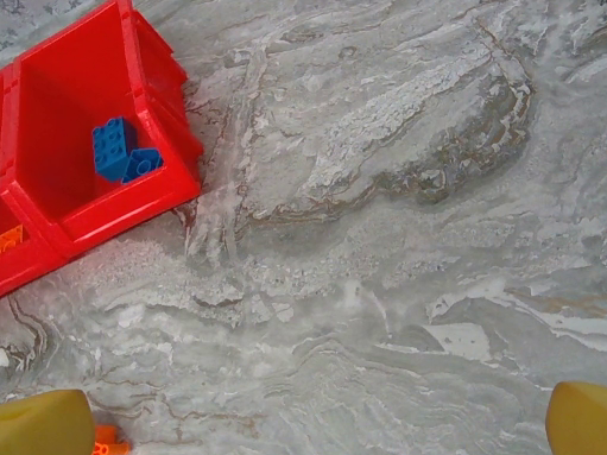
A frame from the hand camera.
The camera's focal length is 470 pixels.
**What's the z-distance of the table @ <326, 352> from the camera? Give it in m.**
0.278 metres

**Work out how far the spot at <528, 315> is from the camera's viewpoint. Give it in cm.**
24.2 centimetres

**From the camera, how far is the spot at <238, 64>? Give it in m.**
0.408 metres

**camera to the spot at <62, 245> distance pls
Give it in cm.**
34.7 centimetres

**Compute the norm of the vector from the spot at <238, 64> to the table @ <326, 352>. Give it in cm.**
26.3 centimetres

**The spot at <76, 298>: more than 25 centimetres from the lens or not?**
yes

